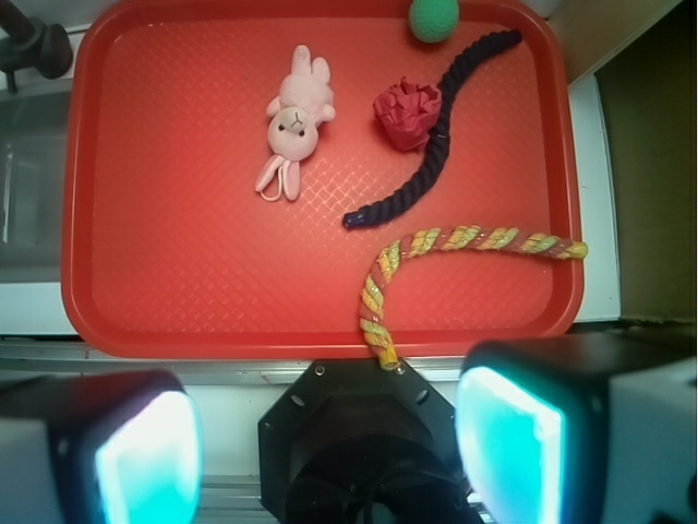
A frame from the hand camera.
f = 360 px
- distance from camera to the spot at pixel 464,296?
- 0.288m.
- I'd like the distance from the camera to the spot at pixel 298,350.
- 0.273m.
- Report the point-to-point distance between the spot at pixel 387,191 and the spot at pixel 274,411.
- 0.192m.
